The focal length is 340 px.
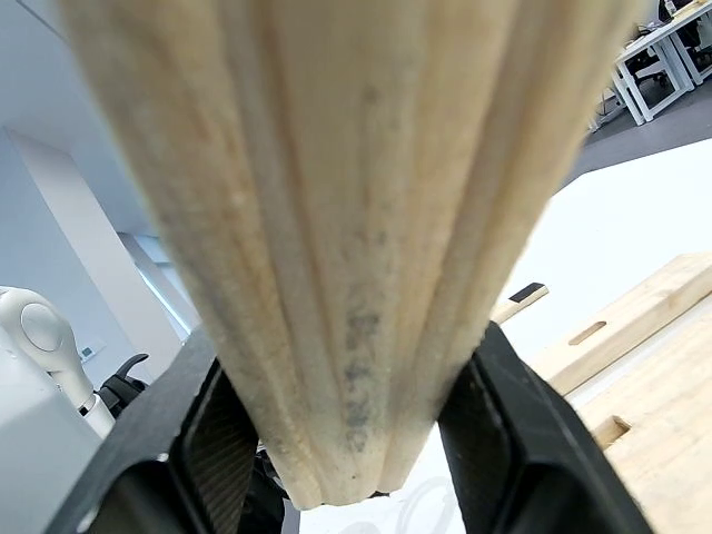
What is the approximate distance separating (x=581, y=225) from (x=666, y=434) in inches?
15.91

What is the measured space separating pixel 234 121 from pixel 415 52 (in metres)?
0.019

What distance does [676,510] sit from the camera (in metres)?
0.130

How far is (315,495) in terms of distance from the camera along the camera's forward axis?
0.316 ft

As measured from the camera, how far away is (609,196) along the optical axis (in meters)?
0.503

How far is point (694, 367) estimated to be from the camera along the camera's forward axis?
17.7 centimetres

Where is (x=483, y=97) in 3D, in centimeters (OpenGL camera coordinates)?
(1.4, 2.0, -3.6)

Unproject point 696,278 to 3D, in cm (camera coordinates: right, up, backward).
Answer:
(24.2, 0.8, -23.4)

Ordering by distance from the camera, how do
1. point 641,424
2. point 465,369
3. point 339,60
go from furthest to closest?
point 641,424, point 465,369, point 339,60

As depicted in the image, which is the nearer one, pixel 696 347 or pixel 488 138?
pixel 488 138

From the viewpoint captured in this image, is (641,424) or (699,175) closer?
(641,424)

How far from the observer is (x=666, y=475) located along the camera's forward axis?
0.470 feet

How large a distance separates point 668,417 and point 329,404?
194mm

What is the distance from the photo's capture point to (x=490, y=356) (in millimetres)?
62

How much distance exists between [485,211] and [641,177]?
0.620 metres

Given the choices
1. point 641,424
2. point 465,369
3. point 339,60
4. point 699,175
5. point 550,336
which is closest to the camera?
point 339,60

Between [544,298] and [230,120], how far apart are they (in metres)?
0.414

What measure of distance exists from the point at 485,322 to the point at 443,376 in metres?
0.013

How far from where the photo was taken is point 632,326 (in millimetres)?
237

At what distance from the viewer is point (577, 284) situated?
1.199 feet

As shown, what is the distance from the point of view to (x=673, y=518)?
12.9 cm

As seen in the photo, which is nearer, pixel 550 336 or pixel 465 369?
pixel 465 369

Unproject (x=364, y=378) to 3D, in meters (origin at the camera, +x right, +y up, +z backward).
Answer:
(0.002, -0.015, -0.058)
